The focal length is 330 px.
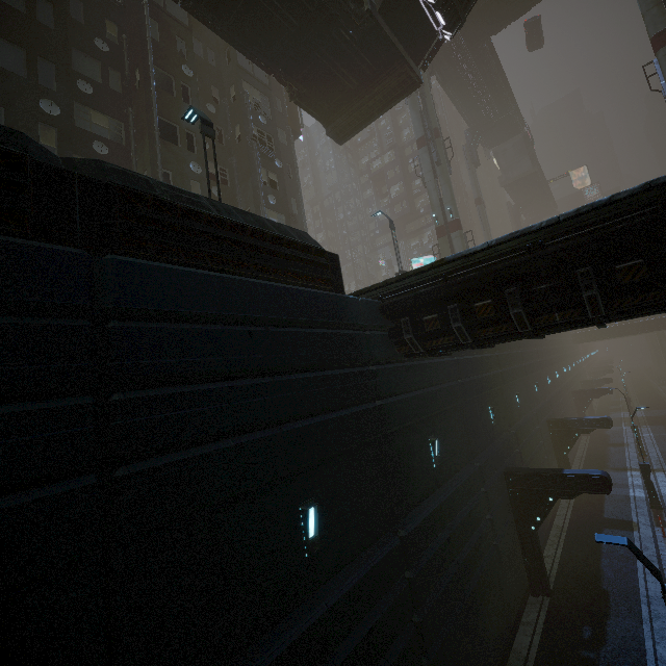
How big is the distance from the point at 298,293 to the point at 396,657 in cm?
790

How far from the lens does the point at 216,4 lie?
46.2 feet

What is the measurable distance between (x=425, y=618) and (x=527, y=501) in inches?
325

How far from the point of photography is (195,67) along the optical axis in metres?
19.3

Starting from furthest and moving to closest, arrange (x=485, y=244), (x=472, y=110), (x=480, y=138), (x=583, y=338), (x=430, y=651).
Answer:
1. (x=583, y=338)
2. (x=480, y=138)
3. (x=472, y=110)
4. (x=430, y=651)
5. (x=485, y=244)

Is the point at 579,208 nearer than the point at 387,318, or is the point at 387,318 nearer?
the point at 579,208

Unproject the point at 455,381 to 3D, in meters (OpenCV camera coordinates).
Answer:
(4.73, 1.87, 12.88)

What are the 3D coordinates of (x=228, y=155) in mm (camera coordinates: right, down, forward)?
(-6841, -11605, 21781)

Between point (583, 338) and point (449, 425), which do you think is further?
point (583, 338)

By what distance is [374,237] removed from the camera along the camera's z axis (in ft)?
190

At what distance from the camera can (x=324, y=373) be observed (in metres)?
7.27

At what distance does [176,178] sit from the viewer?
16797mm

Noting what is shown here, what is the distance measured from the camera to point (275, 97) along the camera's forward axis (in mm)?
26984

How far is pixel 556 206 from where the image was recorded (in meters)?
69.7

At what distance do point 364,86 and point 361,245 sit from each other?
37.2m

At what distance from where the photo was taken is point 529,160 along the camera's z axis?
171 ft

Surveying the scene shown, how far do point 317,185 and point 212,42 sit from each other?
4434 centimetres

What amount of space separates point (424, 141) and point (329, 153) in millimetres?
36544

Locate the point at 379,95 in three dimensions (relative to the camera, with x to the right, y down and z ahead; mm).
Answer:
(2664, -13679, 19156)

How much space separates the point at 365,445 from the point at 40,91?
18.1 m

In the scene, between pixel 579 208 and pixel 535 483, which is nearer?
pixel 579 208

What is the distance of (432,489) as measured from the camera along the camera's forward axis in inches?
394

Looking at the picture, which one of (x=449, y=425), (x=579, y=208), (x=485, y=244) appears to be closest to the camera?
(x=579, y=208)
